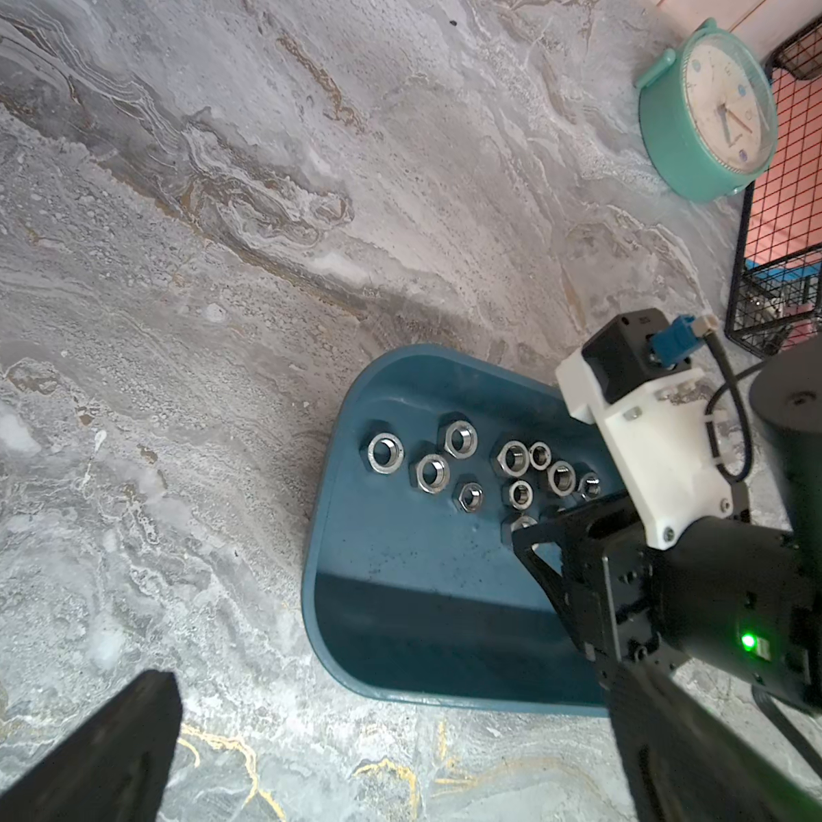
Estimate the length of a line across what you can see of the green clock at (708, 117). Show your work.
Real size ≈ 12.3 cm
Opposite edges: (662, 55), (754, 179)
Size in the image = √((754 - 662)² + (179 - 55)²) = 154 px
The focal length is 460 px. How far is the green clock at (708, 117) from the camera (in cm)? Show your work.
Depth = focal length × real size / size in the image = 460 × 12.3 / 154 = 36.7 cm
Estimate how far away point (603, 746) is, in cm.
33.4
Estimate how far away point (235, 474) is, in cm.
25.9
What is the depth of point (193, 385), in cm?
25.5
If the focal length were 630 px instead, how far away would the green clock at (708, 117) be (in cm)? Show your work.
Depth = focal length × real size / size in the image = 630 × 12.3 / 154 = 50.3 cm
